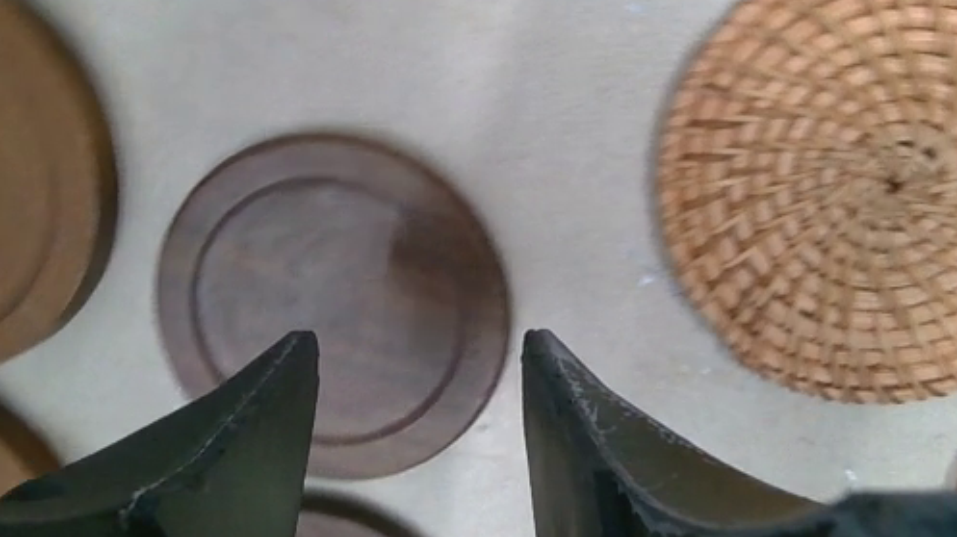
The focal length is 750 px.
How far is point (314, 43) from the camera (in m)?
0.177
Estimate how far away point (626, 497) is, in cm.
7.0
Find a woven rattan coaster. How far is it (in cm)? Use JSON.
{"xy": [863, 179], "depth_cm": 16.8}
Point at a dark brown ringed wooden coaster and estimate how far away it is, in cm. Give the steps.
Pixel: (328, 235)
Endpoints: (185, 202), (488, 397)
Size in pixels = sqrt((488 - 185)^2 + (397 - 202)^2) = 360 px
Actual size: about 8.9 cm
Depth = focal length * actual size / size in pixels = 750 * 8.9 / 360 = 18.5 cm
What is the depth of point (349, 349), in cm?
18.7
